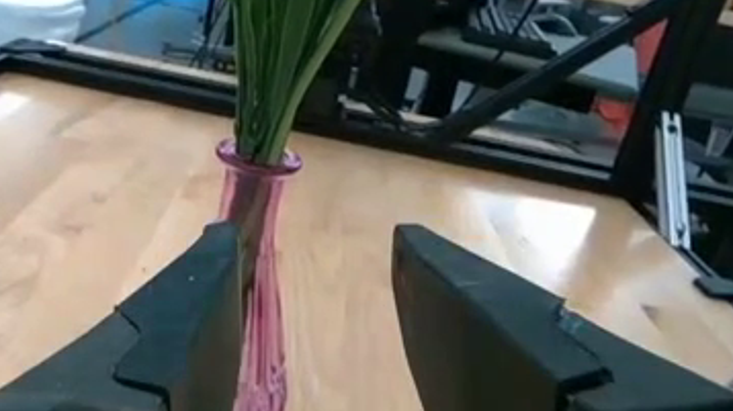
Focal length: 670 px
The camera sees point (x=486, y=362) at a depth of 3.1 inches.
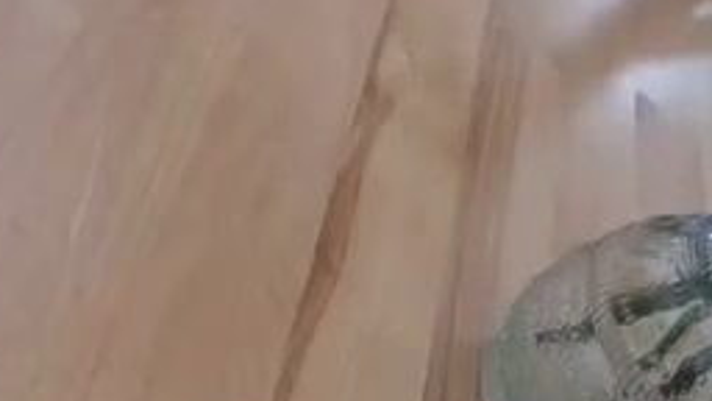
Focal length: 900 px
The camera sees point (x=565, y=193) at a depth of 14.9 inches.
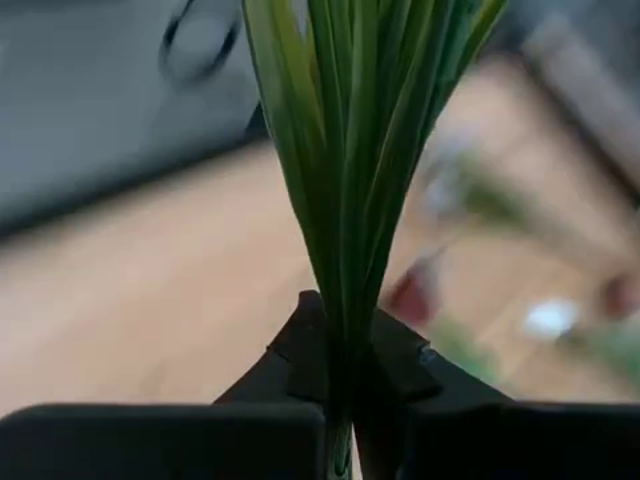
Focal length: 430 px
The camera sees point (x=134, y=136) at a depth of 13.9 inches.
